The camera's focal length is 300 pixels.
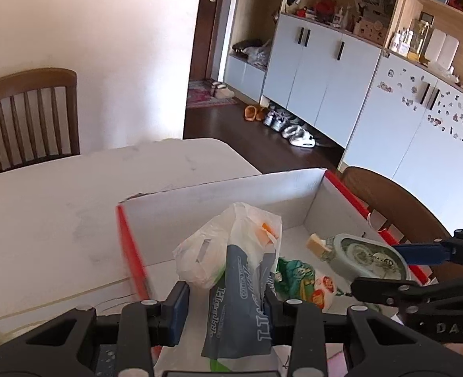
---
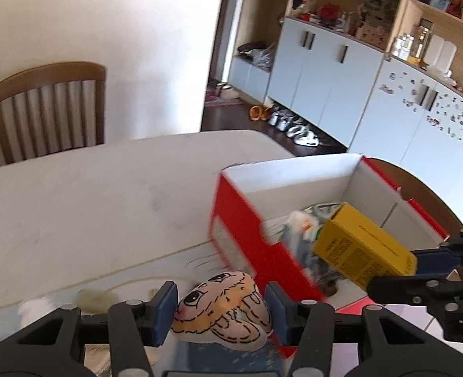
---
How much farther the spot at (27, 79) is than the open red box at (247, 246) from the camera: 474 mm.
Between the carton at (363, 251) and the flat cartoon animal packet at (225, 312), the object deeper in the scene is the carton.
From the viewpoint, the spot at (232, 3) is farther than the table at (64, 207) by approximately 2224 mm.
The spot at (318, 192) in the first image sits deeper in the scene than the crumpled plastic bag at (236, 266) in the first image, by 305 mm.
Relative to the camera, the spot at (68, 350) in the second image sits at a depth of 61 mm.
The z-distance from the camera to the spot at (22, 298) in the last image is 266 mm.
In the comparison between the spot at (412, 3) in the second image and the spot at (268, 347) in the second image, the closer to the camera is the spot at (268, 347) in the second image.
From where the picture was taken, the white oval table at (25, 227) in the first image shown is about 352 mm away.
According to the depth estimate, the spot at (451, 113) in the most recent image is 1406 mm from the camera.
